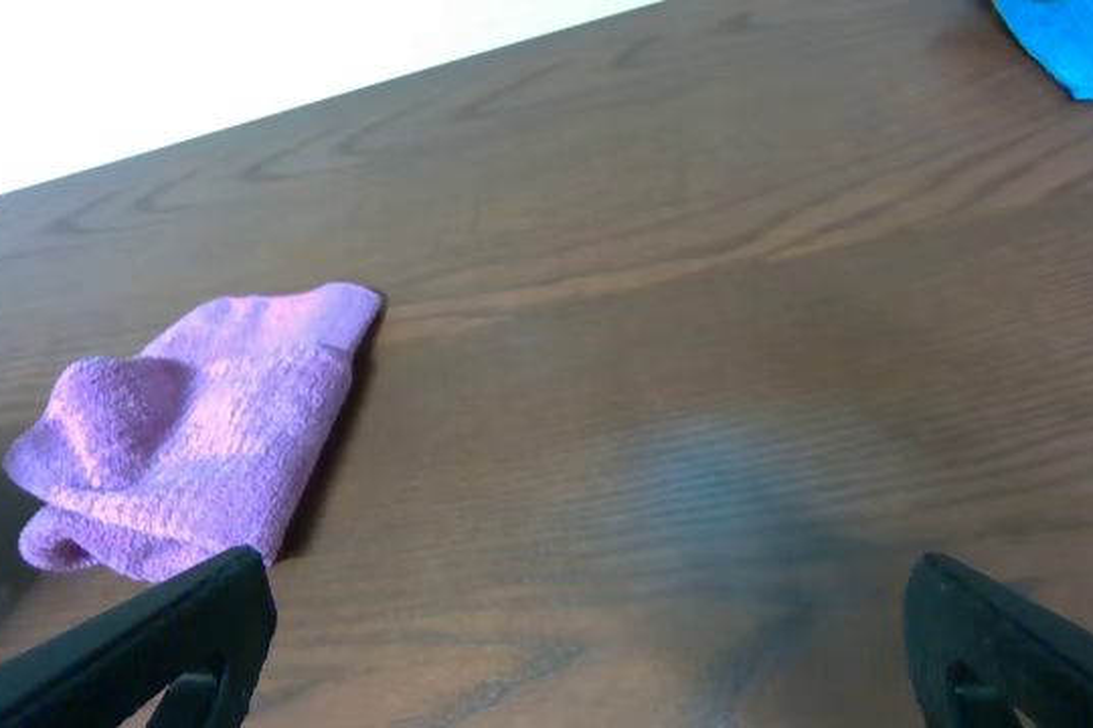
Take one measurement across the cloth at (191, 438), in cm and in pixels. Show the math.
Real size ≈ 15.9 cm
Opposite edges: (7, 467), (335, 417)
Size in pixels = √((335 − 7)² + (467 − 417)²) = 332 px
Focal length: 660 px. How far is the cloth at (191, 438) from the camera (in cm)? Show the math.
Distance = focal length × real size ÷ size in pixels = 660 × 15.9 ÷ 332 = 31.6 cm
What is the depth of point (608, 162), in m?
0.439
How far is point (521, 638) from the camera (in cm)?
25.3
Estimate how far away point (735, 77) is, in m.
0.464
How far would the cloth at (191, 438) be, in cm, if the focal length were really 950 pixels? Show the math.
Distance = focal length × real size ÷ size in pixels = 950 × 15.9 ÷ 332 = 45.5 cm
